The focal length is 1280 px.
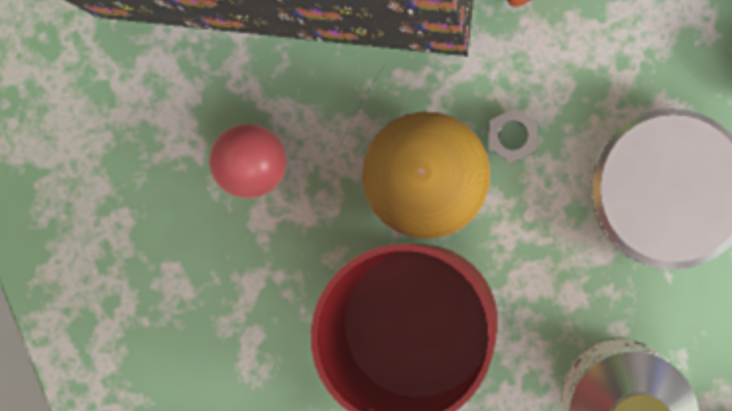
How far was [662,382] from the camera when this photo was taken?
1.913 ft

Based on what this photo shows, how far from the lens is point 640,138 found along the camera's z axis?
657mm

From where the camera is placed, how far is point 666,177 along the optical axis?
65.5 cm

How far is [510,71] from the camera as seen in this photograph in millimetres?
701

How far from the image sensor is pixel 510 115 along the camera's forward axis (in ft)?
2.252

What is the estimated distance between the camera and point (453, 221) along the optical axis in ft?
2.146

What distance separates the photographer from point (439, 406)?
0.631m

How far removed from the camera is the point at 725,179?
0.651m

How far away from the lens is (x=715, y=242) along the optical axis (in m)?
0.651
